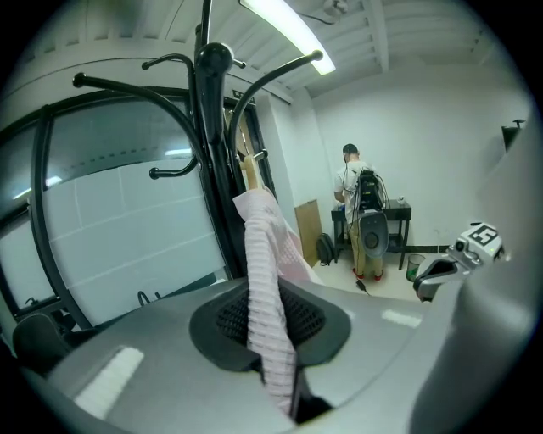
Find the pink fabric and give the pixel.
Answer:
(266, 288)

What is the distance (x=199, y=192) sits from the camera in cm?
117.7

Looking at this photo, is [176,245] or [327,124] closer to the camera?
[176,245]

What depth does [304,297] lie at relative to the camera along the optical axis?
67mm

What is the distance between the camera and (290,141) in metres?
1.707

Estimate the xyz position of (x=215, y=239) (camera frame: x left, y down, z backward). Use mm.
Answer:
(550, 257, -1284)

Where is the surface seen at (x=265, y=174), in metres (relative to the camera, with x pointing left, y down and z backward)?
(0.042, -0.575, -1.743)

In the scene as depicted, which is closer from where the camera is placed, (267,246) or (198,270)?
(267,246)

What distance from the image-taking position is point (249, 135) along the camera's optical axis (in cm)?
157.7

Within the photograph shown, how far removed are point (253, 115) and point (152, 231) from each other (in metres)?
1.929

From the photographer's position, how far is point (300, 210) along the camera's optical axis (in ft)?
5.675

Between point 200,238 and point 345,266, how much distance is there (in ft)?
6.367

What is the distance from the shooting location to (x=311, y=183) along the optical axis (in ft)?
6.543

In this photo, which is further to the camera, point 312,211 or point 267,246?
point 312,211

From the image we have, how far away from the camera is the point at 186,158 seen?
1074 millimetres

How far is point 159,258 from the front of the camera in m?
0.886

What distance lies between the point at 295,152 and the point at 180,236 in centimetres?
182.3

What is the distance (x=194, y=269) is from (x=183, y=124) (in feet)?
4.352
